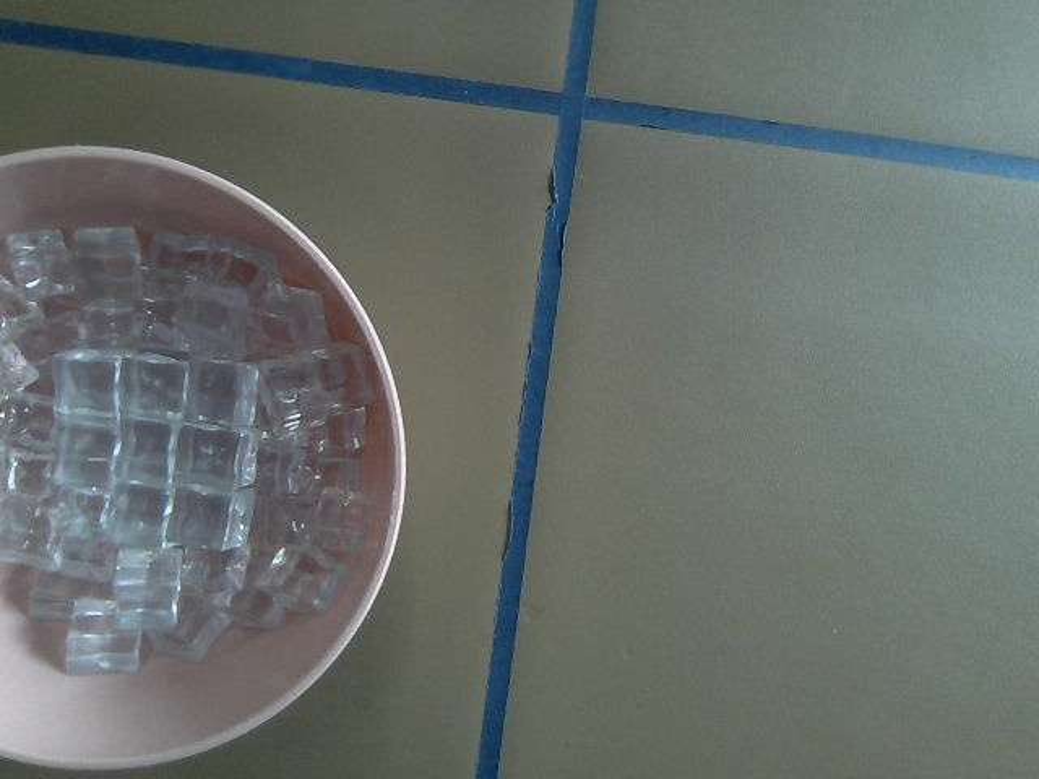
Does dragging the ice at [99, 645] rightward take it away from the middle of the image?
[A] no [B] yes
[A] no
Ignoring the half of the frame that the ice is missing from, which half remains to look at, right or left?
[A] right [B] left
[B] left
